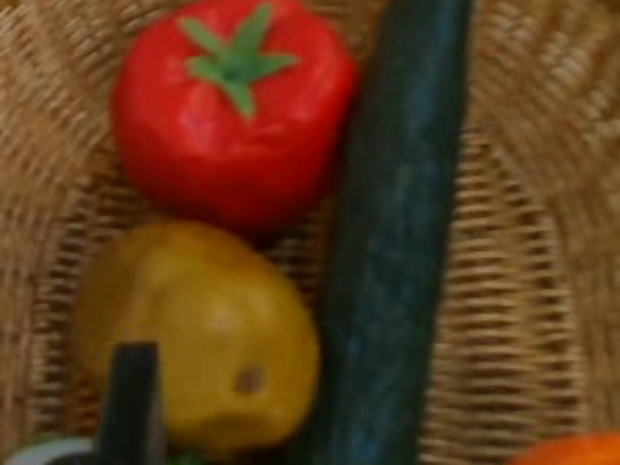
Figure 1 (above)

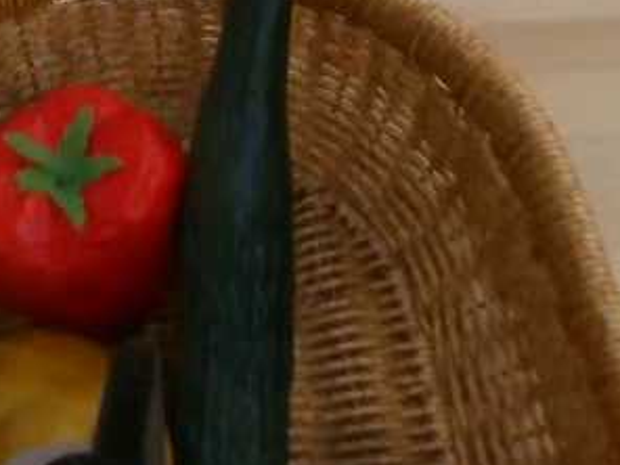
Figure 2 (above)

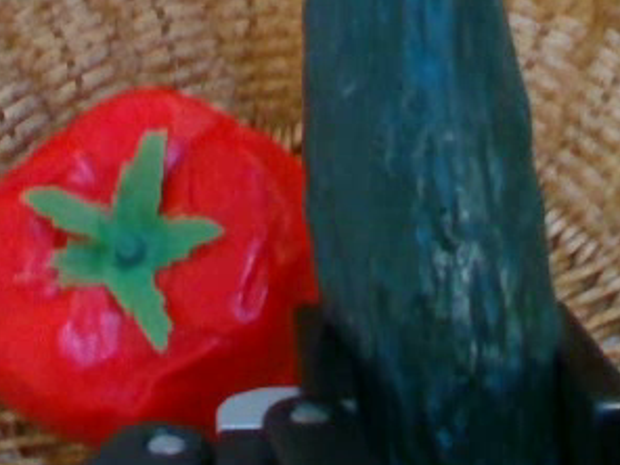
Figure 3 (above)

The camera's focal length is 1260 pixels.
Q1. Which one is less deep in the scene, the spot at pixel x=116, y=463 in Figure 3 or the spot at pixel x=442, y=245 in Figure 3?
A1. The spot at pixel x=116, y=463 in Figure 3.

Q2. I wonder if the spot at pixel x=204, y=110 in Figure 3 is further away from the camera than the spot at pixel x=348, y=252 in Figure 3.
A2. Yes.

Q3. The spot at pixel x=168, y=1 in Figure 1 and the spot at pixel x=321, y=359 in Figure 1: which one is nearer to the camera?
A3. The spot at pixel x=321, y=359 in Figure 1.

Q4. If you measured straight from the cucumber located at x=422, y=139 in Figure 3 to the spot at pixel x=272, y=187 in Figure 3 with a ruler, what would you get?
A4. 81mm.

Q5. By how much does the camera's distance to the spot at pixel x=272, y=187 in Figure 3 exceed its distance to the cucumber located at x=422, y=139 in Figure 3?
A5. 78mm.

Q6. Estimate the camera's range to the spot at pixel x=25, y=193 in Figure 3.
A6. 236mm.

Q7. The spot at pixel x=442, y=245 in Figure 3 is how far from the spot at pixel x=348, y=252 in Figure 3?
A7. 13mm.

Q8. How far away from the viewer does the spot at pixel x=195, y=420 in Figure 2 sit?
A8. 357mm.

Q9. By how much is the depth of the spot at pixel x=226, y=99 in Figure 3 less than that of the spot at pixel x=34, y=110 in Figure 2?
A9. 84mm.

